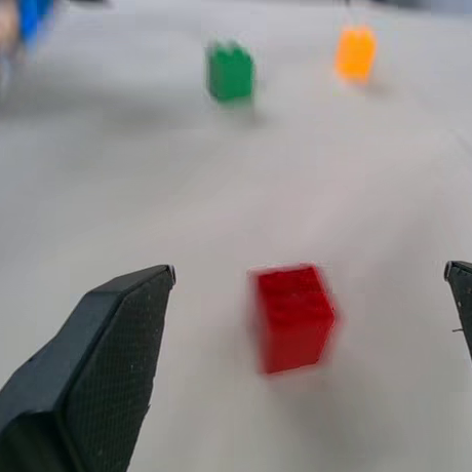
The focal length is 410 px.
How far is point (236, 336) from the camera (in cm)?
19.6
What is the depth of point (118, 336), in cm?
7.0
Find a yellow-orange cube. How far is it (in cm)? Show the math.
Position in the image: (355, 54)
Endpoints: (350, 80), (361, 27)
Apparent span = √((361 - 350)² + (80 - 27)²) = 54 px
True span ≈ 5.4 cm
Distance = focal length × true span / apparent span = 410 × 5.4 / 54 = 41.0 cm
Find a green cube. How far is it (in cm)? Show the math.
Position in the image: (230, 75)
Endpoints: (208, 72), (254, 70)
Apparent span = √((254 - 208)² + (72 - 70)²) = 46 px
True span ≈ 4.0 cm
Distance = focal length × true span / apparent span = 410 × 4.0 / 46 = 35.7 cm
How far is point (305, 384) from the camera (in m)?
0.18
